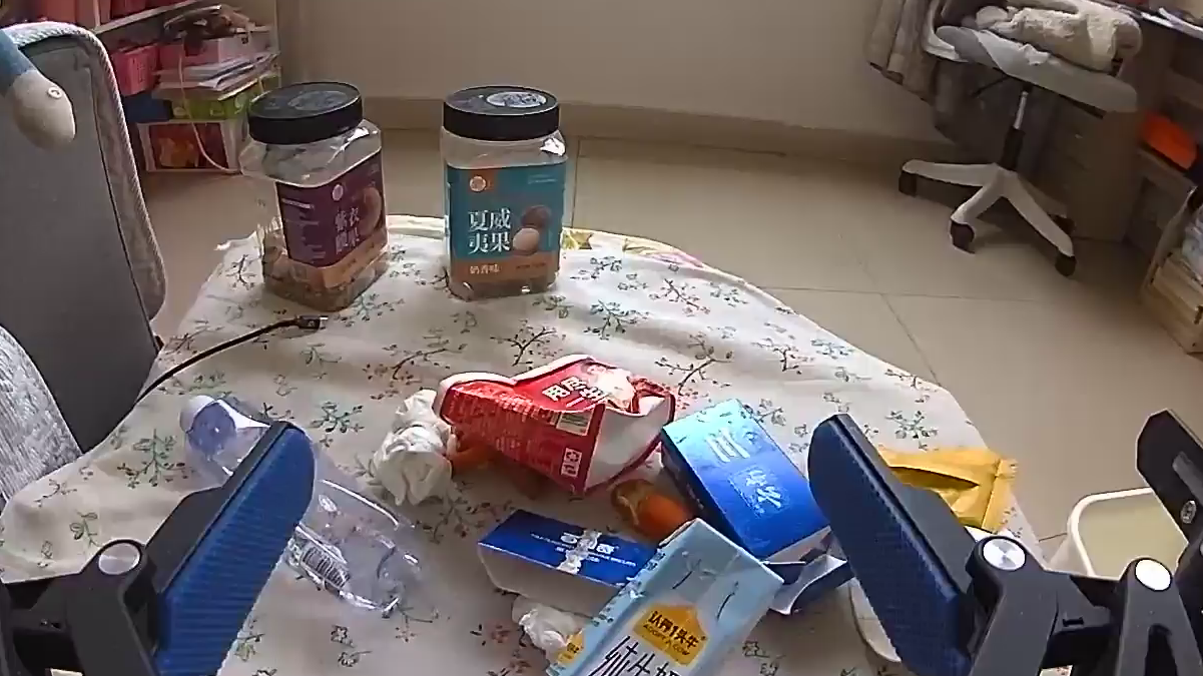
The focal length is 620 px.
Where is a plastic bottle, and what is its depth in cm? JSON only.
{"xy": [349, 545], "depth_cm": 29.2}
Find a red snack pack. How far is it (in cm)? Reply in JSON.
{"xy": [582, 423], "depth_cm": 29.3}
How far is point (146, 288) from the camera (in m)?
0.484
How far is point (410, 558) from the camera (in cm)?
28.8
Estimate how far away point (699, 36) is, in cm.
157.4
